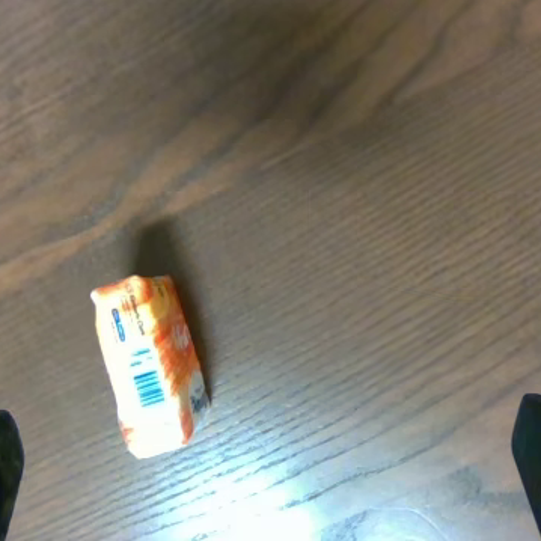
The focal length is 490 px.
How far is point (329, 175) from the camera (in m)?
0.25
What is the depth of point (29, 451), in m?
0.26
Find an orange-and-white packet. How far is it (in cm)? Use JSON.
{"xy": [151, 362], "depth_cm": 20.5}
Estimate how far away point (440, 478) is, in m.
0.24
